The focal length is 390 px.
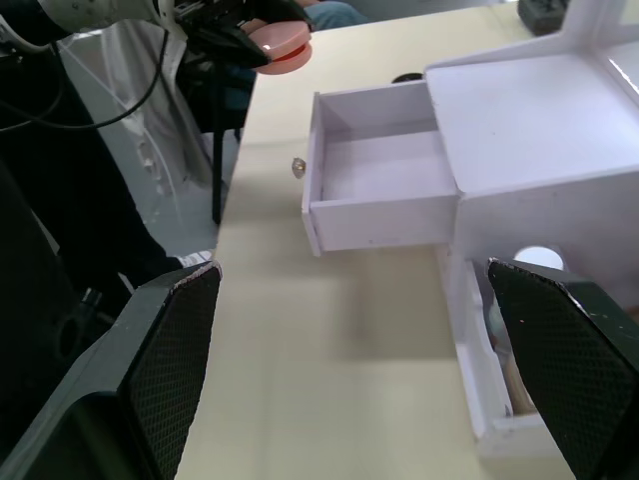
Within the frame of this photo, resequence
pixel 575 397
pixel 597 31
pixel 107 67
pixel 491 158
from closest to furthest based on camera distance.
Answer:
pixel 575 397, pixel 491 158, pixel 597 31, pixel 107 67

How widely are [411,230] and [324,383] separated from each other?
0.132 meters

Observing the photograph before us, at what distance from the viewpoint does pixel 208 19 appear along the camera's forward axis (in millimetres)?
317

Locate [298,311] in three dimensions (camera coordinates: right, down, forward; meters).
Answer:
(-0.021, 0.066, 0.340)

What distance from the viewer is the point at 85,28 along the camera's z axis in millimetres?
344

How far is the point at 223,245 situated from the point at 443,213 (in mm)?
237

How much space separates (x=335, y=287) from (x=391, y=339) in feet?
0.223

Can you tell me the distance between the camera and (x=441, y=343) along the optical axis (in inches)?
11.87

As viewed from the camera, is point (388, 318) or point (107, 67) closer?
point (388, 318)

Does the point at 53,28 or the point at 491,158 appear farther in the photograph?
the point at 53,28

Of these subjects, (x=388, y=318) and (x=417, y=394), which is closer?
(x=417, y=394)

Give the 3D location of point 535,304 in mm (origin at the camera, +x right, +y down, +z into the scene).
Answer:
(45, 15, 83)

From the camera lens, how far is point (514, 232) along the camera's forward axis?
0.820ft

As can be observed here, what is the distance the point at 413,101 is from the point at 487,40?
13.51 inches

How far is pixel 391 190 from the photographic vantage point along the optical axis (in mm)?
309

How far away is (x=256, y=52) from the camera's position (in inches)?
11.57

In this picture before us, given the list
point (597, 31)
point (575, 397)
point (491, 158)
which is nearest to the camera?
point (575, 397)

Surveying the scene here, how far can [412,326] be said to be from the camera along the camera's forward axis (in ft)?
1.030

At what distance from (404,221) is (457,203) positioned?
38 millimetres

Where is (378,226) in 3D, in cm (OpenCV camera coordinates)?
(3.9, -0.5, 26.9)

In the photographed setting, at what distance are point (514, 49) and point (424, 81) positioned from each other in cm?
7.3

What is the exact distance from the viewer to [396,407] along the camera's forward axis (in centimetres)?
27.7

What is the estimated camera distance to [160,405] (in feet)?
0.215
